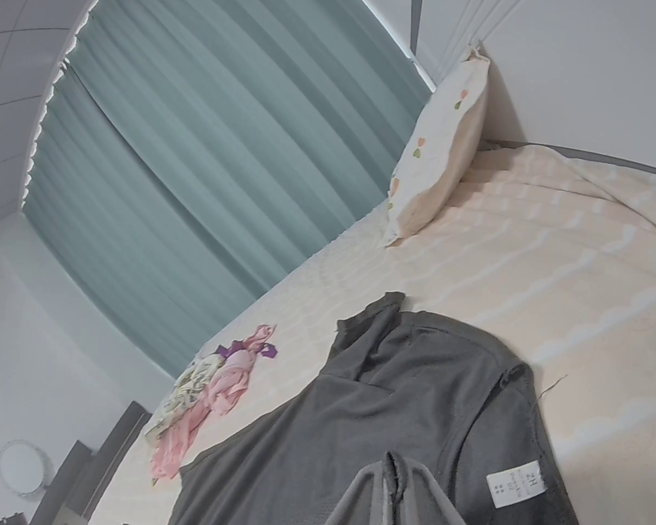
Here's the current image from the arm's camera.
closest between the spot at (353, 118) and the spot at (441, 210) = the spot at (441, 210)
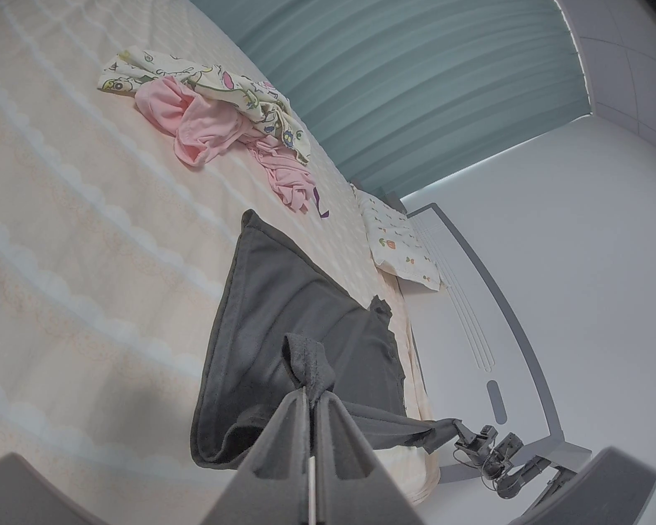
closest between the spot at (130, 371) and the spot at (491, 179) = the spot at (130, 371)
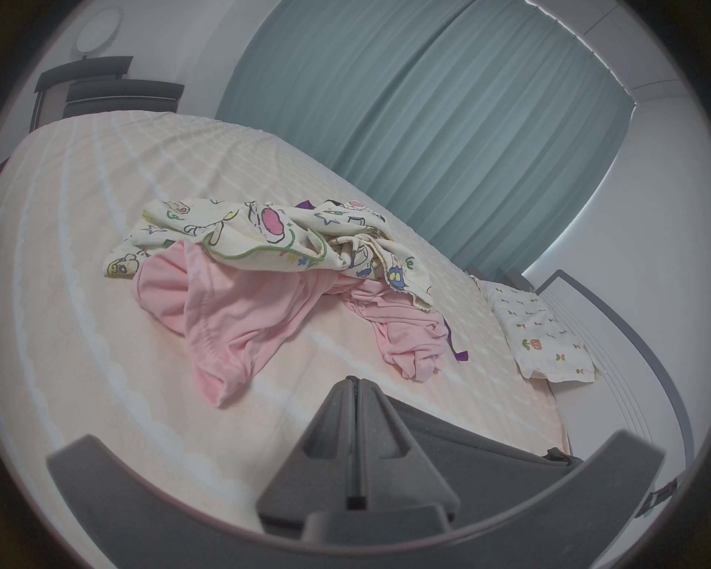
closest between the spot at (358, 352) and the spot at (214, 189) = the spot at (358, 352)
